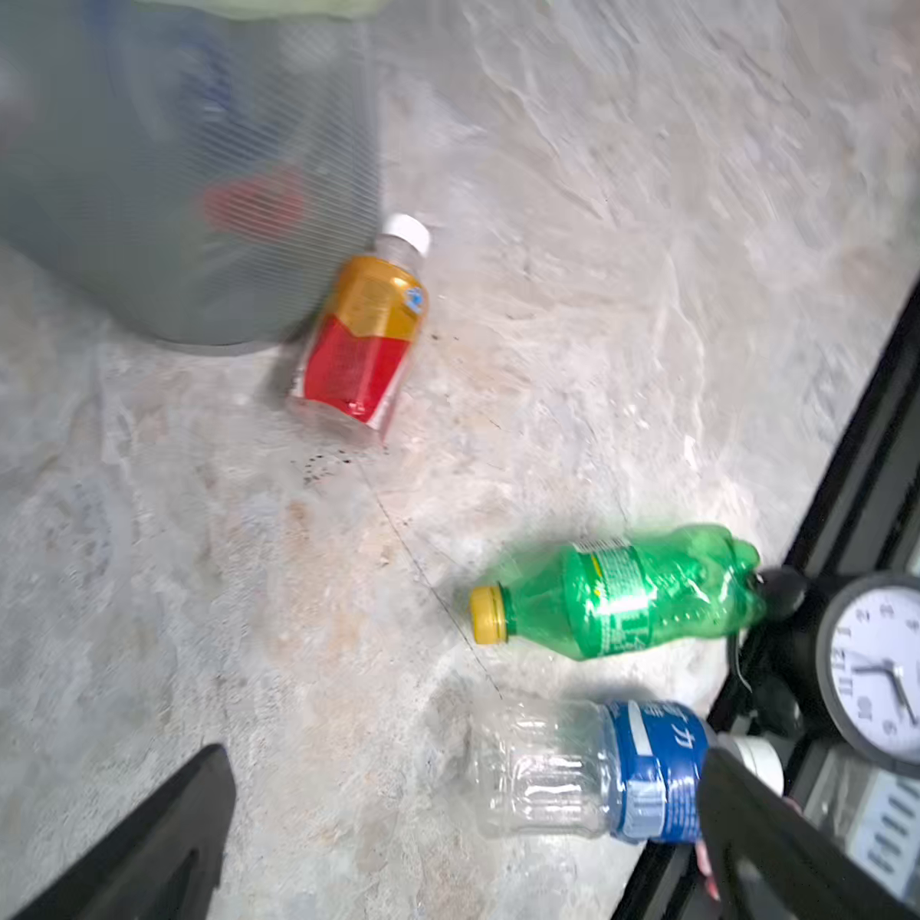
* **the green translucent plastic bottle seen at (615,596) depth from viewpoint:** 27.1 centimeters
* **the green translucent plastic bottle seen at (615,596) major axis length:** 15.4 centimeters
